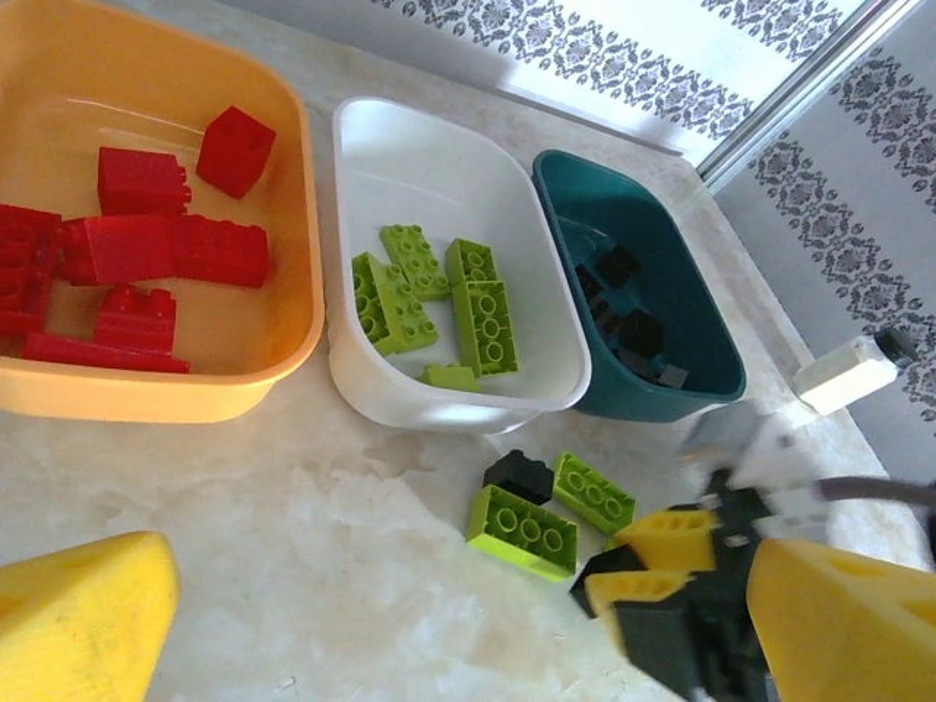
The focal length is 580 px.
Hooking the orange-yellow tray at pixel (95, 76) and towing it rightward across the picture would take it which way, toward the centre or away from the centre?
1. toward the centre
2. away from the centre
1
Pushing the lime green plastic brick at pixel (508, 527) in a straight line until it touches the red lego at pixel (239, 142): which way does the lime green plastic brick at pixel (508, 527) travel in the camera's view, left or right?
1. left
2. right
1
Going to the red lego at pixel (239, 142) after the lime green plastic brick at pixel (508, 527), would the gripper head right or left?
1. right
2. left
2
